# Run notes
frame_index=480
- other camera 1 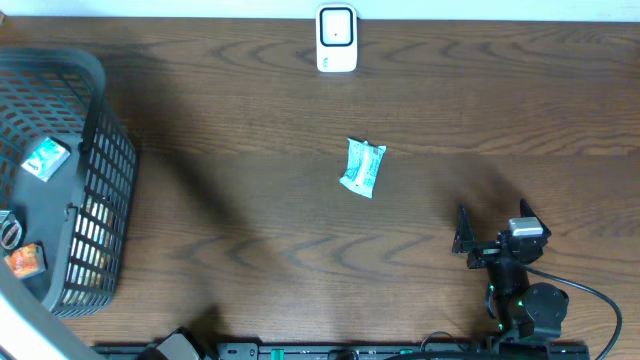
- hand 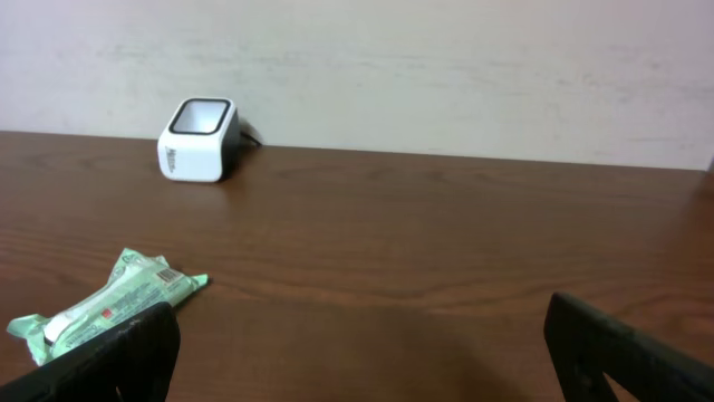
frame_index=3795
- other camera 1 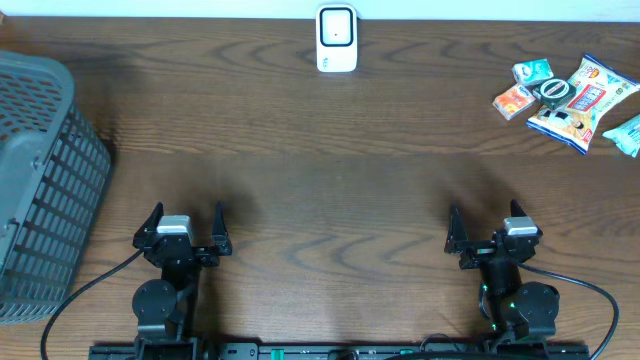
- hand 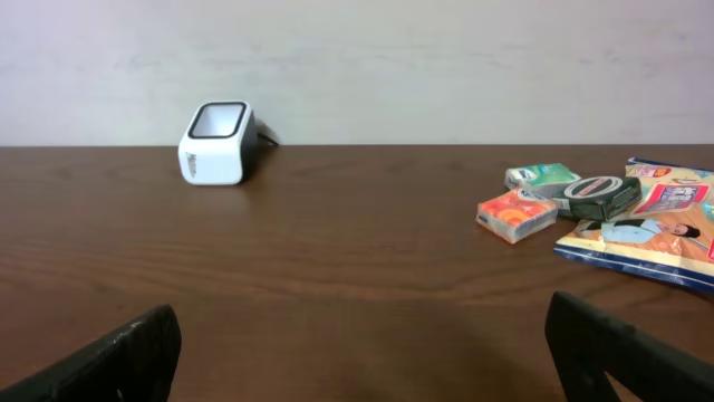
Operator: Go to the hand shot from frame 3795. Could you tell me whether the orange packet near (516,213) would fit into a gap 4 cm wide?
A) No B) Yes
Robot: A
